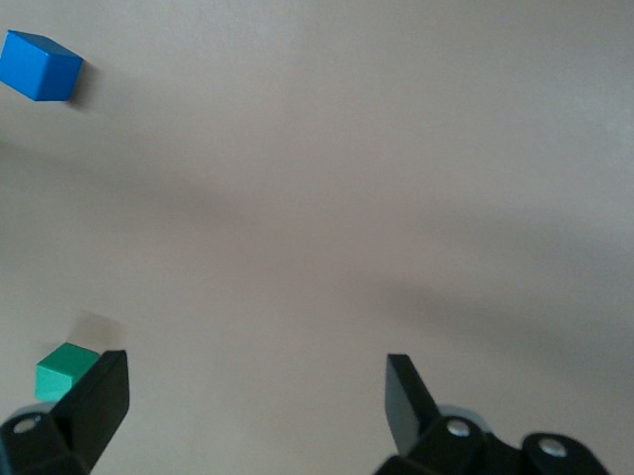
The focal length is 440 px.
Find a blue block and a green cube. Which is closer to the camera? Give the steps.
Blue block: pixel (34, 66), depth ~ 41.4 cm
Green cube: pixel (65, 366), depth ~ 50.9 cm
Comparison: 41.4 < 50.9
Closer: blue block
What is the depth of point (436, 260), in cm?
43.2
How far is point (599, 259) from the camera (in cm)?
40.2
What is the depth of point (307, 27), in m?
0.40
